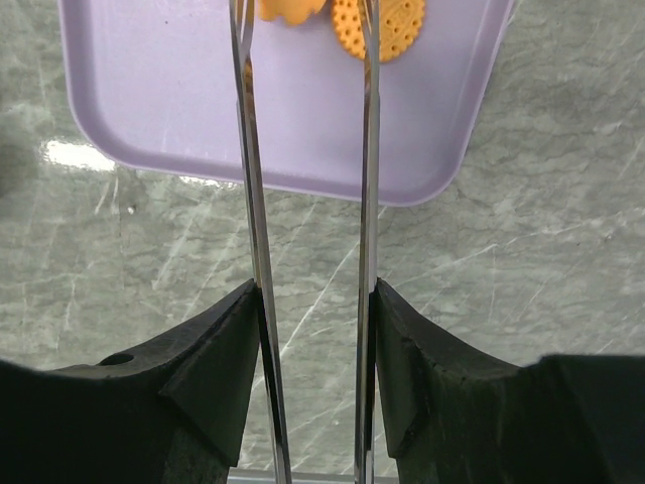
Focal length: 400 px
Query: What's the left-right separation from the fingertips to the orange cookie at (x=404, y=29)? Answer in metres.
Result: Close to 0.043 m right.
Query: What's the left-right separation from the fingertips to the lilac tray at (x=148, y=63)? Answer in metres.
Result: Close to 0.094 m left.
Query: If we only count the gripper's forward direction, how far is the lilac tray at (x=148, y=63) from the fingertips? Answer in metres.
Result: Roughly 0.128 m.
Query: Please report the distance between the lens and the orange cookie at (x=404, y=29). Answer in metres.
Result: Around 0.203 m.
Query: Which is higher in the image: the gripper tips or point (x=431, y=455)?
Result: The gripper tips are higher in the image.
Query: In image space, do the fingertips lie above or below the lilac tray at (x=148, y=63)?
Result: The fingertips appear below the lilac tray at (x=148, y=63) in the 2D image.
